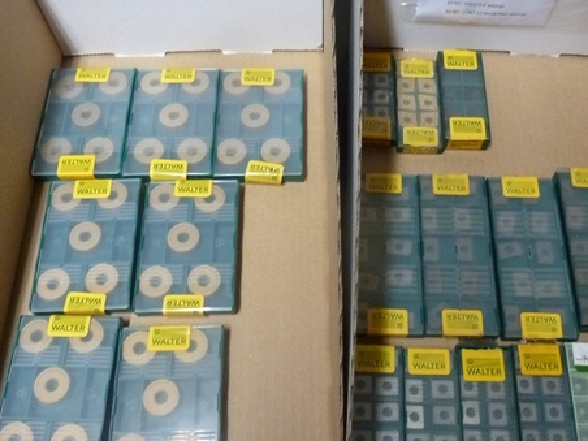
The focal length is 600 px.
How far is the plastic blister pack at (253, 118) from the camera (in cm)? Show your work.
Opposite edges: (284, 69), (285, 180)
Real size ≈ 9.8 cm
Apparent size = sqrt((285 - 284)^2 + (180 - 69)^2) = 111 px
Distance from the camera = focal length * real size / apparent size = 600 * 9.8 / 111 = 53.0 cm
